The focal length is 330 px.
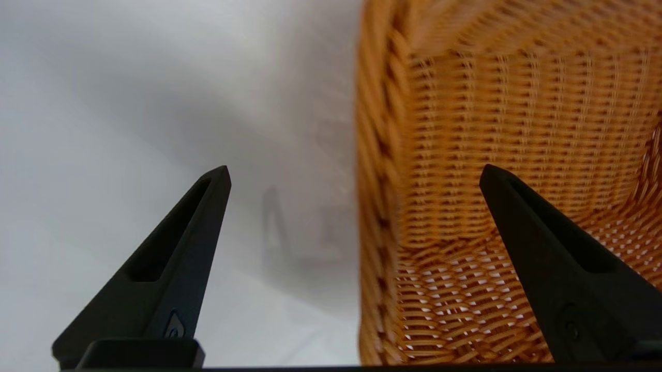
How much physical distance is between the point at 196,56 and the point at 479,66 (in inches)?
6.11

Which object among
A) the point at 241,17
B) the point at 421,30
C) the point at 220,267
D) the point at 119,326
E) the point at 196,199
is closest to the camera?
the point at 119,326

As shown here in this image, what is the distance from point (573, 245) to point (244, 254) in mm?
167

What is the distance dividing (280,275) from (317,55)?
134 millimetres

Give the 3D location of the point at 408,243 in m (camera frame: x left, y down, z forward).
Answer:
(-0.049, 0.036, 0.225)

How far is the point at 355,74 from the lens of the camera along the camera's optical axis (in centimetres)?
18.3

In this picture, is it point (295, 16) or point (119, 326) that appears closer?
point (119, 326)

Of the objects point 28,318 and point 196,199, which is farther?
point 28,318

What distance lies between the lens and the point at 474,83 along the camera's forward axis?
0.197 m

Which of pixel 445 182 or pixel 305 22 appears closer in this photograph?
pixel 305 22

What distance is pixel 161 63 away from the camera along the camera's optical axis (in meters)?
0.154

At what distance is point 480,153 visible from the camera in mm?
213

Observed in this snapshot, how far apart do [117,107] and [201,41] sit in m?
0.050

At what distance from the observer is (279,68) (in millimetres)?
170

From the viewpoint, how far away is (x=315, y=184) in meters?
0.200

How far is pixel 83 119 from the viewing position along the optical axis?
15.2 centimetres

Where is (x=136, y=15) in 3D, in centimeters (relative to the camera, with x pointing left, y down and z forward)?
(8.7, -7.7, 14.5)

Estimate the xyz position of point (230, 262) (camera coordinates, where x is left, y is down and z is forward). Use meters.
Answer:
(0.063, 0.044, 0.201)

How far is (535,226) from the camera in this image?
0.090m

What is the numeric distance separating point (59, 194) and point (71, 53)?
0.066 metres

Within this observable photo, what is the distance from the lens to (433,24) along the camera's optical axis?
0.591ft

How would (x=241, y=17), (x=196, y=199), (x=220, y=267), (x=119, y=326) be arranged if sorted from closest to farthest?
(x=119, y=326) < (x=196, y=199) < (x=241, y=17) < (x=220, y=267)
